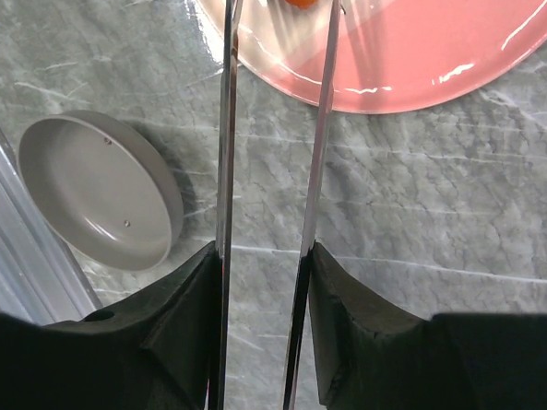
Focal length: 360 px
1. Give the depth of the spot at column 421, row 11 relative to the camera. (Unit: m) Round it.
0.18 meters
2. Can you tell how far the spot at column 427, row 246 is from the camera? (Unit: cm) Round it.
23 centimeters
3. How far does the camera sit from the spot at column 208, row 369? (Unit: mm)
114 millimeters
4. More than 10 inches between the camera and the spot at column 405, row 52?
Nope
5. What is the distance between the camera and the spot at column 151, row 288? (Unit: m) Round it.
0.09 meters
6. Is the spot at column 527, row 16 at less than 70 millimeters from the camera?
Nope
